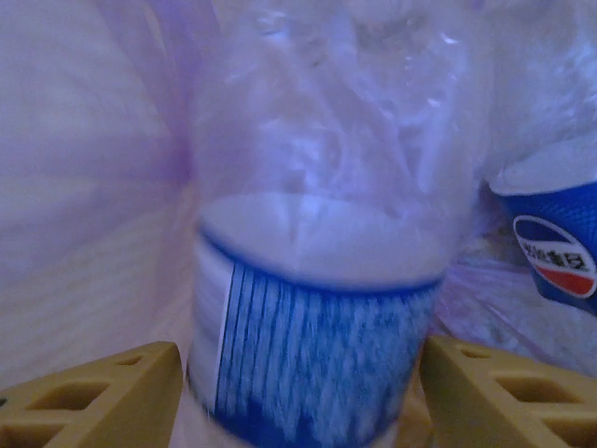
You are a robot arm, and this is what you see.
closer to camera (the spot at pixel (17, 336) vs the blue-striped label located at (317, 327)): the blue-striped label located at (317, 327)
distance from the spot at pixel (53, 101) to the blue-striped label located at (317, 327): 19 cm
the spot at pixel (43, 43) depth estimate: 18 cm
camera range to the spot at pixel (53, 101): 19 cm
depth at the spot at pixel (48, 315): 20 cm
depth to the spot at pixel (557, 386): 7 cm
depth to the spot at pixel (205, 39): 16 cm
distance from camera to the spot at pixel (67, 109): 19 cm
